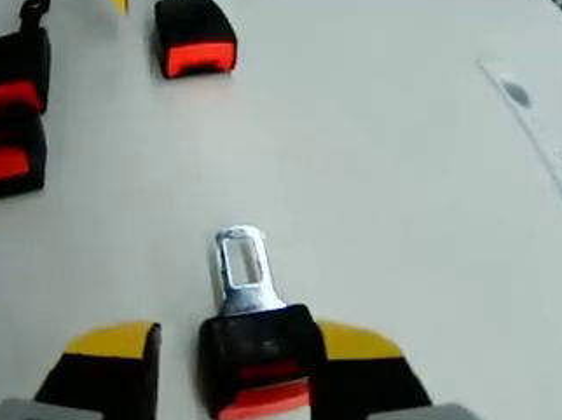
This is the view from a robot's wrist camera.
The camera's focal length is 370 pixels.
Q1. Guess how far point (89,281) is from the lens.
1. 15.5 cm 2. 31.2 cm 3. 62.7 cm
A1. 1.

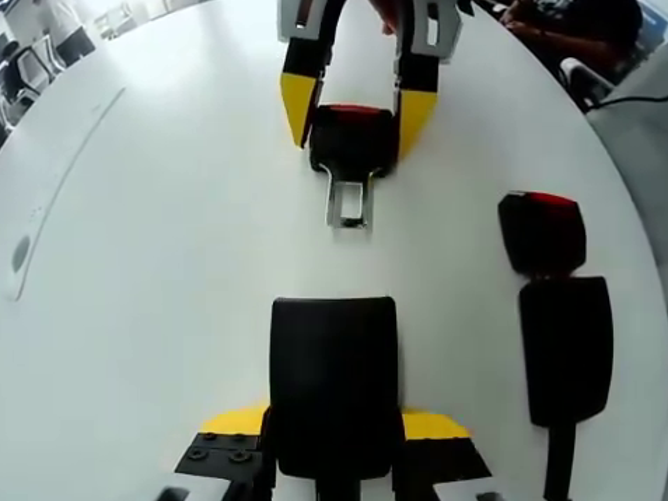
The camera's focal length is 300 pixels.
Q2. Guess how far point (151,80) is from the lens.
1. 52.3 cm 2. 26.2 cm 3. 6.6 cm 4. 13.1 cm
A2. 2.

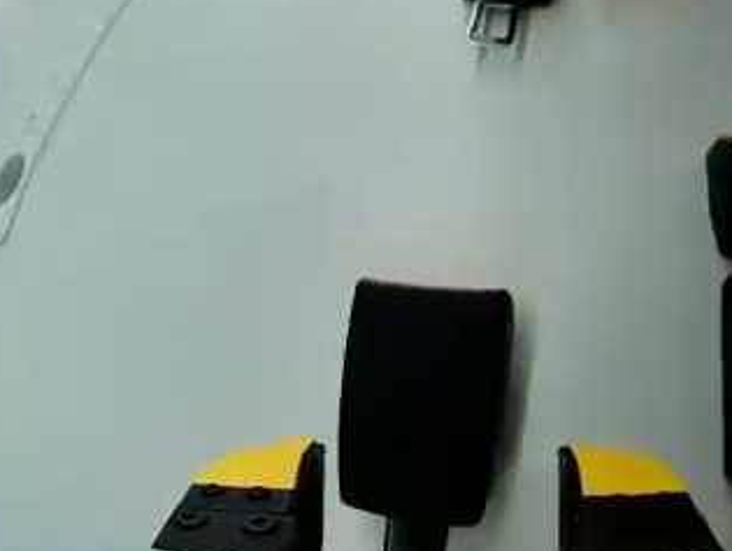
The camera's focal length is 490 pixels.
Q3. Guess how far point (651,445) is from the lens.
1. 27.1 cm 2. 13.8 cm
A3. 2.

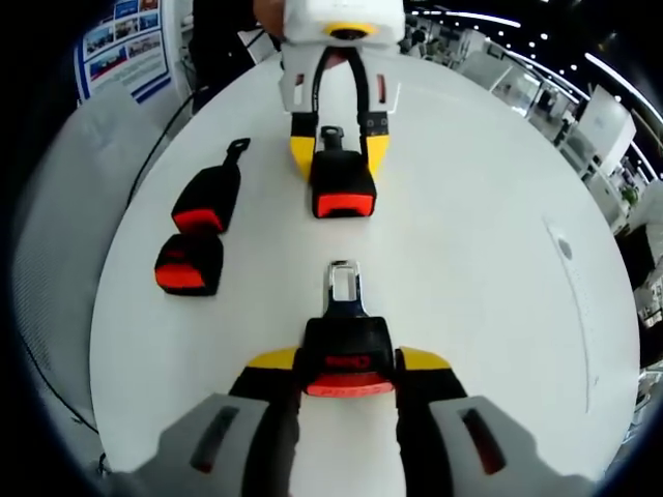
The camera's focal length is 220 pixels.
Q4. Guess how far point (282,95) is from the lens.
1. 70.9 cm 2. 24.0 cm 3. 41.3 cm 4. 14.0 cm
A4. 4.

